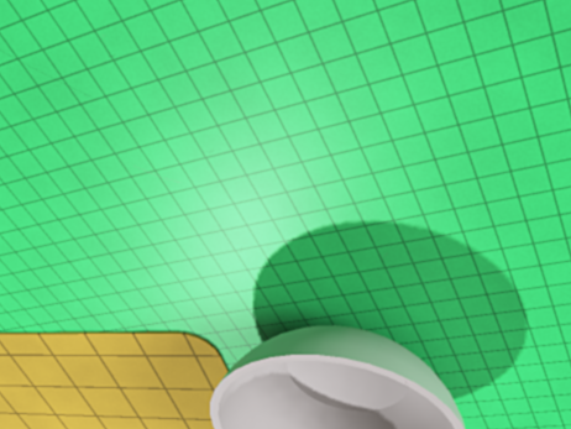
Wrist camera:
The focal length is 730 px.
[request] From the spot at (361,246), how far is the bowl located at (341,417)?
[A] 5 cm [B] 9 cm
[reply] [B]
[request] which is nearer, the spot at (443,66) or the spot at (384,418)
[A] the spot at (443,66) [B] the spot at (384,418)
[reply] [A]
[request] As seen in the photo, which lies farther from the camera: the spot at (19,148) or the bowl located at (341,417)?
[A] the spot at (19,148) [B] the bowl located at (341,417)
[reply] [B]
[request] Estimate the true distance between the spot at (19,148) and the spot at (197,172).
[A] 4 cm [B] 6 cm
[reply] [B]
[request] Work out how far the spot at (361,246) is from the camera's viewpoint.
[A] 23 cm [B] 36 cm [C] 15 cm
[reply] [A]
